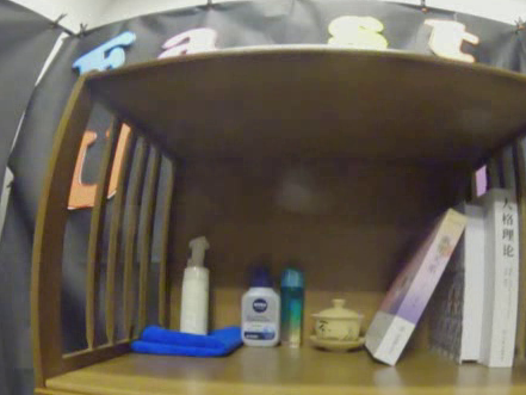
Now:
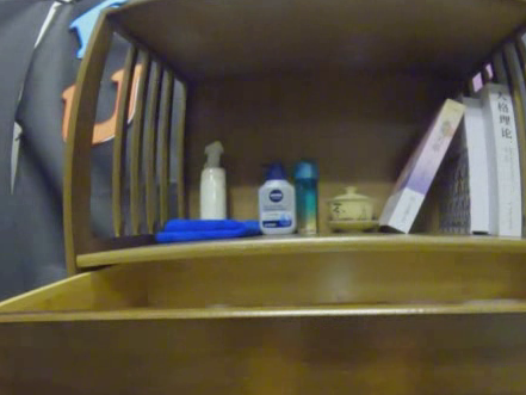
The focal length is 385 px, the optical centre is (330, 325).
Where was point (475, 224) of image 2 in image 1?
[465, 353]
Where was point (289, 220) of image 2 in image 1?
[272, 332]
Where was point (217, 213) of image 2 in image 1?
[198, 320]
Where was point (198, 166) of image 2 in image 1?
[181, 261]
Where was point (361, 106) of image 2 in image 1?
[356, 204]
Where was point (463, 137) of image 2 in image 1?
[461, 254]
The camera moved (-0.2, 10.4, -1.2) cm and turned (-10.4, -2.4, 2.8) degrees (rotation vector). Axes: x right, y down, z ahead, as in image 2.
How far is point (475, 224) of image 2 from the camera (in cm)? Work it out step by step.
Match in image 1: (465, 353)
Lens distortion: too large to triangulate
Depth by eye: about 49.8 cm
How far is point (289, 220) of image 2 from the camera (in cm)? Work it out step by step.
Match in image 1: (272, 332)
Lens distortion: too large to triangulate
Depth by eye: about 61.0 cm
